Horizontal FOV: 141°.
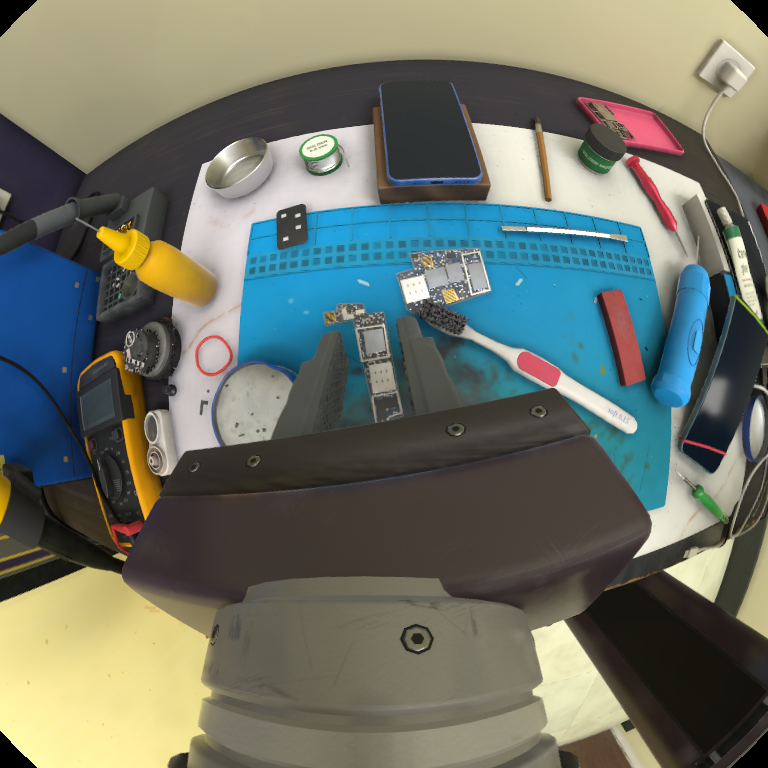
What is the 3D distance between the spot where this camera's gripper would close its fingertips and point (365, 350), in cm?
2.3

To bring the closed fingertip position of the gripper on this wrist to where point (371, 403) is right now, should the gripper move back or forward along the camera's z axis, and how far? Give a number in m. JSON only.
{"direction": "forward", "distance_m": 0.021}

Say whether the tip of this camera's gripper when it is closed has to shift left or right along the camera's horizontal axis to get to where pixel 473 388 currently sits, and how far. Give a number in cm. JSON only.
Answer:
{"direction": "right", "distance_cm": 6.6}

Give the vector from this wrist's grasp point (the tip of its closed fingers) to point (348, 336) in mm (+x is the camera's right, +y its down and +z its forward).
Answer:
(-17, -8, 25)

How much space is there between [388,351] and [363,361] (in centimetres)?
1.8

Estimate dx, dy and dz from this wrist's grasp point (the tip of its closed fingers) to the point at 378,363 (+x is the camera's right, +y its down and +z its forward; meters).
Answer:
(0.004, 0.011, 0.021)

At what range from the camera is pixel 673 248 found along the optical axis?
0.624ft

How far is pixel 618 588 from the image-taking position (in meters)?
0.46

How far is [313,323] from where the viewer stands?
8.35 inches

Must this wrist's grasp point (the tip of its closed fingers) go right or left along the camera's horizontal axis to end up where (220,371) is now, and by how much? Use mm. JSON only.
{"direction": "left", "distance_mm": 119}

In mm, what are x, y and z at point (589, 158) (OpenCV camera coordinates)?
(190, -208, 189)

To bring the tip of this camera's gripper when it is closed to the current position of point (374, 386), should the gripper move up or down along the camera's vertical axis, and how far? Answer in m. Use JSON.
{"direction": "down", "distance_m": 0.026}

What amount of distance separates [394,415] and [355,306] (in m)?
0.08

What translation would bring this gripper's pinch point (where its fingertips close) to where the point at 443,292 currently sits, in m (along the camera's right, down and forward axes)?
(0.048, -0.037, 0.019)

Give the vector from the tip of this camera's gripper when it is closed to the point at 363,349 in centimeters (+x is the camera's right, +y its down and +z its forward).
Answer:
(-0.6, 0.2, 2.2)

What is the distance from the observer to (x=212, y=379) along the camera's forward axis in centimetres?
22.0

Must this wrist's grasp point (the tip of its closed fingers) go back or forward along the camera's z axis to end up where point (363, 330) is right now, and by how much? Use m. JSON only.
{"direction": "forward", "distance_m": 0.023}

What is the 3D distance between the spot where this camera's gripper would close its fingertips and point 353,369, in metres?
0.03

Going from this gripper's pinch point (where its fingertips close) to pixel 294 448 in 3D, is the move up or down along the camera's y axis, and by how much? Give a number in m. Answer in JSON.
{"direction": "down", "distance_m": 0.041}
